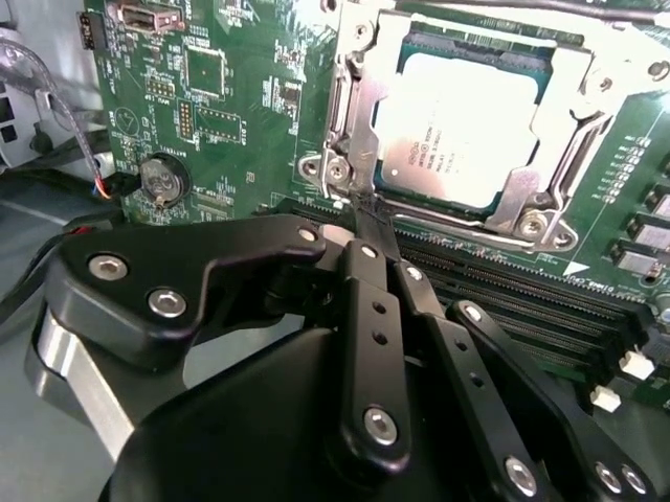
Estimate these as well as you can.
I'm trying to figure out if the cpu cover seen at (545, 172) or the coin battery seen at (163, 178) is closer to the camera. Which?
the cpu cover
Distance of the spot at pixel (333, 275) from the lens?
approximately 4.5in
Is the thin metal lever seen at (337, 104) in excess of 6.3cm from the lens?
yes
